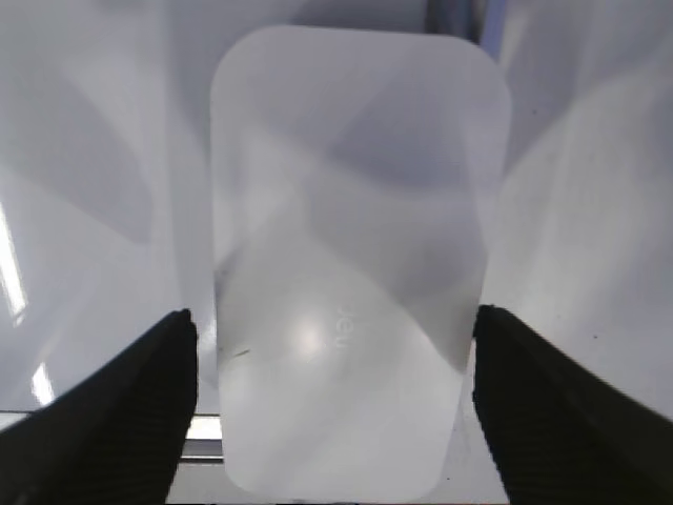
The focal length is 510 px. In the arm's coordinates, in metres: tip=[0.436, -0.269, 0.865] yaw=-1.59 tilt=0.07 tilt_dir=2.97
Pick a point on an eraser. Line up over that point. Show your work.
Eraser: at (358, 190)
Going straight down, the gripper lands at: (333, 332)
Offset right in the image: about 0.005 m
Offset up in the image: about 0.035 m
Image right, in the arm's axes = (cos(yaw), sin(yaw)) = (cos(-1.59), sin(-1.59)) = (-0.019, -1.000)
Image up, in the arm's axes = (-sin(yaw), cos(yaw)) = (1.000, -0.019)
Move = offset right * image right + offset up * image up = 0.005 * (-0.019, -1.000) + 0.035 * (1.000, -0.019) = (0.035, -0.006) m
Goal = tip + move = (0.436, -0.269) + (0.035, -0.006) = (0.471, -0.275) m
Distance to move = sqrt(0.035^2 + (-0.006)^2) = 0.036 m
Lined up to begin with (within 0.02 m)? 0.036 >= 0.02, so no
